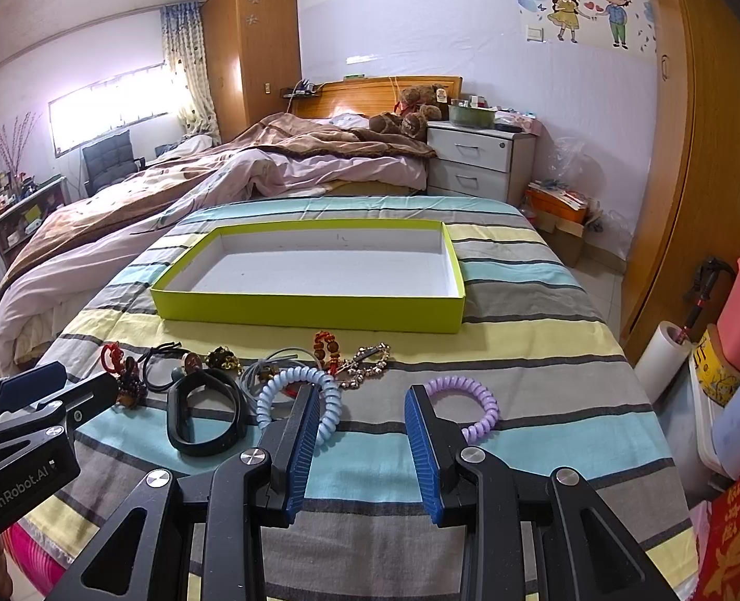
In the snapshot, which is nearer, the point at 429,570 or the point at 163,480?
the point at 163,480

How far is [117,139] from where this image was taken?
1.76 metres

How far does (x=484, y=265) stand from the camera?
326mm

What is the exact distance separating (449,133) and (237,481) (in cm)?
141.2

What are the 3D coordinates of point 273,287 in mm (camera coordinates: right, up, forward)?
(-93, 13, 301)

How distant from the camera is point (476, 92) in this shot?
4.703 ft

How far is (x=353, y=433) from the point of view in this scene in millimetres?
175

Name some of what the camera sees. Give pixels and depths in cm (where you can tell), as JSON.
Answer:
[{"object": "shallow lime-green box", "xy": [310, 311], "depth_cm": 24.0}, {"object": "black band", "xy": [205, 413]}, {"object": "light-blue coil tie", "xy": [330, 405]}, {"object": "purple coil tie", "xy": [466, 402]}]

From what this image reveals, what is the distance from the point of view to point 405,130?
4.292 feet

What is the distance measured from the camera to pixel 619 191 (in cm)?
115.1

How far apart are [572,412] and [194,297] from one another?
303mm

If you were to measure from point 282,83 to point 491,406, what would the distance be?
9.061 ft

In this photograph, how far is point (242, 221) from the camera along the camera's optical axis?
468mm

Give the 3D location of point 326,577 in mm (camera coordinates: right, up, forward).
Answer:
(-19, -126, 104)

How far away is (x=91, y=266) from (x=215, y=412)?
0.66 metres

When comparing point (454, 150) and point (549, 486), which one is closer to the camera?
point (549, 486)

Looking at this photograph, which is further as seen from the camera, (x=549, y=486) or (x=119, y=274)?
(x=119, y=274)

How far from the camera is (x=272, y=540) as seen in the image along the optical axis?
118mm
